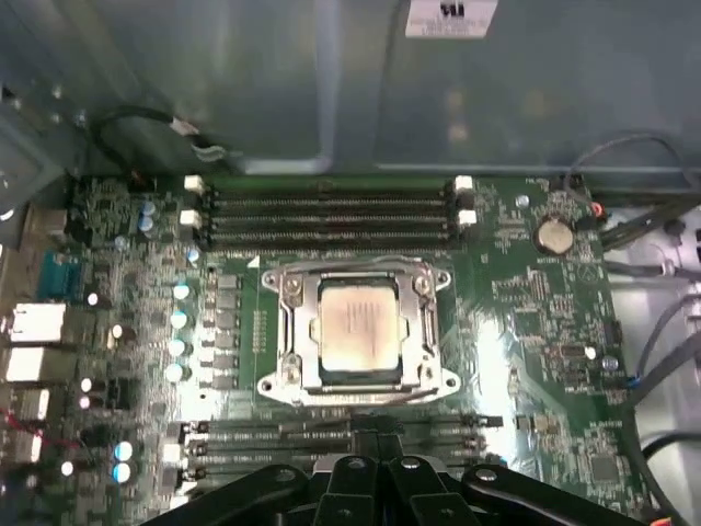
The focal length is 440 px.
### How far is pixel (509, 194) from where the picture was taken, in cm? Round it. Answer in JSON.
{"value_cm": 26}

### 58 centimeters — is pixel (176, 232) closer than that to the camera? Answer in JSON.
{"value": true}

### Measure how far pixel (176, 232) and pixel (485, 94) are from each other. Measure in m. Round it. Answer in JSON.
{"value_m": 0.18}

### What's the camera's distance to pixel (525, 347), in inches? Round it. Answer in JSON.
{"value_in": 9}

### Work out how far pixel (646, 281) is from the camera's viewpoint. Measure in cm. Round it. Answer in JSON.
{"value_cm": 26}

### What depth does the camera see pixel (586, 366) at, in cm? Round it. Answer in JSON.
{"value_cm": 23}

